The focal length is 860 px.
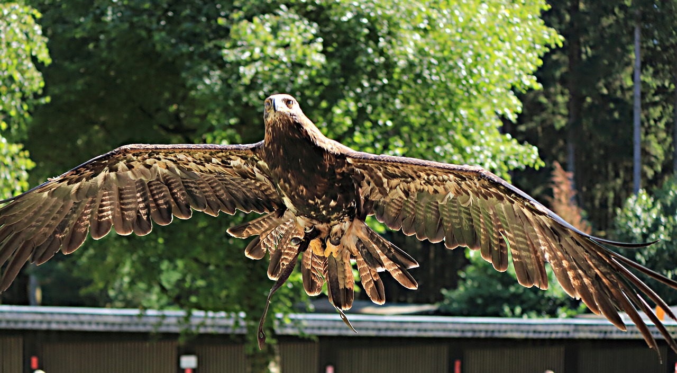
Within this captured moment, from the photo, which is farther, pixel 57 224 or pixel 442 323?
pixel 442 323

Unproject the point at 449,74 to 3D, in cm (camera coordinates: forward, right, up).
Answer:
(1255, 162, 163)

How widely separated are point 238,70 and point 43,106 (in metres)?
3.77

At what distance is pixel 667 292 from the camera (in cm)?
1736

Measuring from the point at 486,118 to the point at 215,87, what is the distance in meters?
4.18

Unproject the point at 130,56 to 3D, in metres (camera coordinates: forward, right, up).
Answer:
(13.23, -3.21, 2.00)

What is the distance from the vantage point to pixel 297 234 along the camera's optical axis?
555cm

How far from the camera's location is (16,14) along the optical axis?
36.0 ft

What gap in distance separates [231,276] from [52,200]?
6466mm

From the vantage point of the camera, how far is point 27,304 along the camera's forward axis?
25.2 metres

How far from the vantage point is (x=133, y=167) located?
6234 mm

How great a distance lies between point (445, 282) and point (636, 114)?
7487 millimetres

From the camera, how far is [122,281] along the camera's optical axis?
67.0 ft

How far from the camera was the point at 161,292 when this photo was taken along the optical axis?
48.1ft

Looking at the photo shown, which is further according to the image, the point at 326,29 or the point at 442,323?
the point at 442,323

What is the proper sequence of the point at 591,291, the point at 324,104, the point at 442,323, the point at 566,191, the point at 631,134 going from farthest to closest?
the point at 631,134 → the point at 566,191 → the point at 442,323 → the point at 324,104 → the point at 591,291

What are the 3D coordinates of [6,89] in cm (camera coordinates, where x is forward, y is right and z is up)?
(1105, -427, 124)

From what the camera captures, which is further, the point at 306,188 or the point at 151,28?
the point at 151,28

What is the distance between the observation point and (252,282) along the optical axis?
12.9m

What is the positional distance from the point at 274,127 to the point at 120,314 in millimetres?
11501

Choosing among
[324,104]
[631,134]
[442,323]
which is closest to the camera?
[324,104]

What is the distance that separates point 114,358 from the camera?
15.9 m

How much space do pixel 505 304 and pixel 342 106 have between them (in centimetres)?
813
